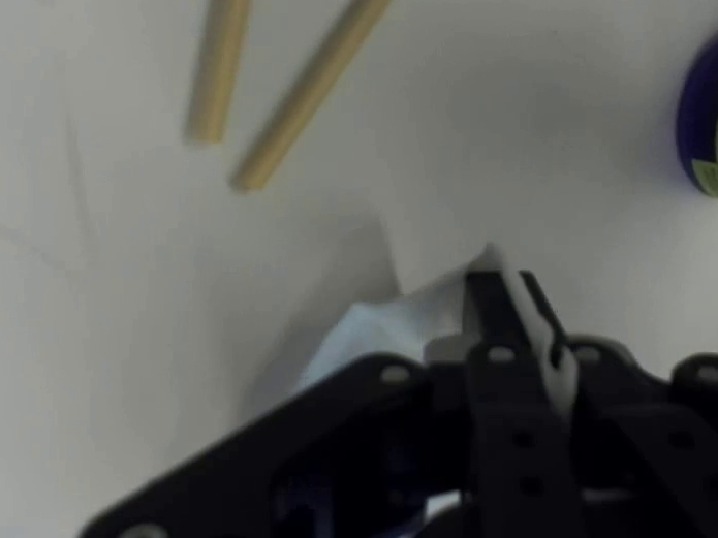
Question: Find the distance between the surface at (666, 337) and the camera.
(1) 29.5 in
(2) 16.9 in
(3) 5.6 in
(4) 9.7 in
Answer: (4)

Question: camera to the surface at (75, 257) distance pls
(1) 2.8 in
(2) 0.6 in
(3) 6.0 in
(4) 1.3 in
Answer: (3)

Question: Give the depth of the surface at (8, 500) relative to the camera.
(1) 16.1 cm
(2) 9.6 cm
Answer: (1)

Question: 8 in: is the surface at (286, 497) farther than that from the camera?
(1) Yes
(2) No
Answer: (2)

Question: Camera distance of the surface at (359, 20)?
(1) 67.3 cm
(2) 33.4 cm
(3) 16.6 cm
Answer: (3)

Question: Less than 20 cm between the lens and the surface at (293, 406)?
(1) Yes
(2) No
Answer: (1)

